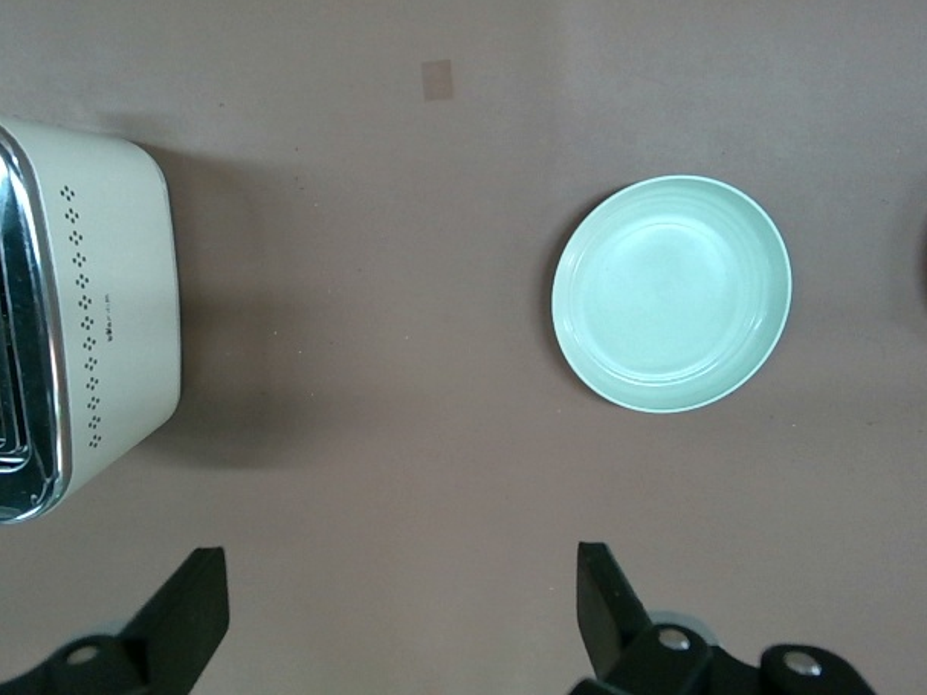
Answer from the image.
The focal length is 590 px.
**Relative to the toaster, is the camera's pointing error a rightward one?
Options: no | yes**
yes

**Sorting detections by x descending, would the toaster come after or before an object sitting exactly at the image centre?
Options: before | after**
after

